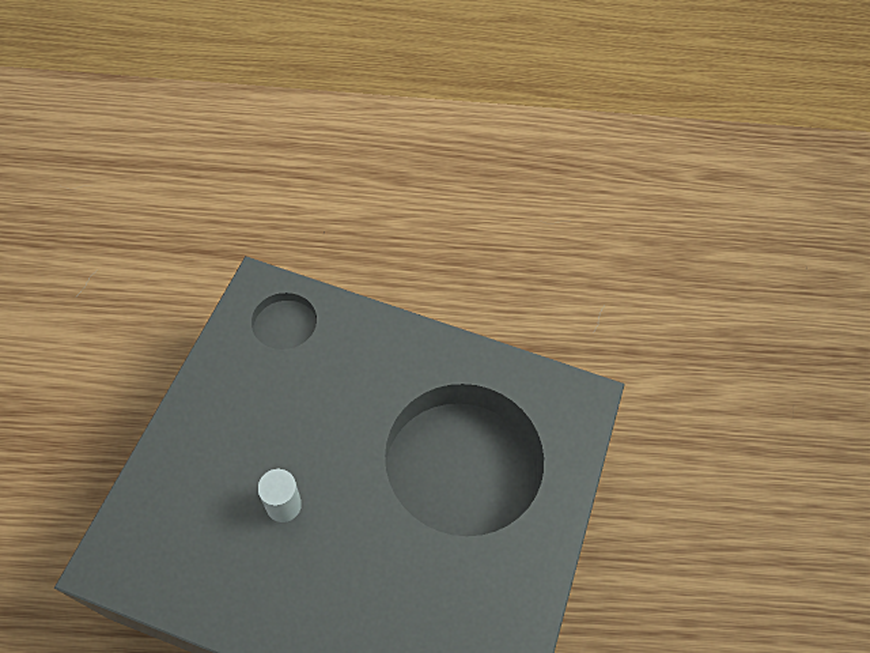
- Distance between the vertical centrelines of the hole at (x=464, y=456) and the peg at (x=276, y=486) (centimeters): 5.7
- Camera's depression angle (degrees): 61
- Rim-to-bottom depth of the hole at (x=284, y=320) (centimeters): 0.5
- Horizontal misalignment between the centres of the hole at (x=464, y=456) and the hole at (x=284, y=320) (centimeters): 7.6
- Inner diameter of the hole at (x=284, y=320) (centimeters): 2.2
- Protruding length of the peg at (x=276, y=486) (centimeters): 1.7
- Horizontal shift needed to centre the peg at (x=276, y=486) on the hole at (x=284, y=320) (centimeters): 6.3
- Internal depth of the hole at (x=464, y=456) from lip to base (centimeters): 1.6
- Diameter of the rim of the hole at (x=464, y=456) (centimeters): 4.9
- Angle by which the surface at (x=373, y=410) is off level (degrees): 0
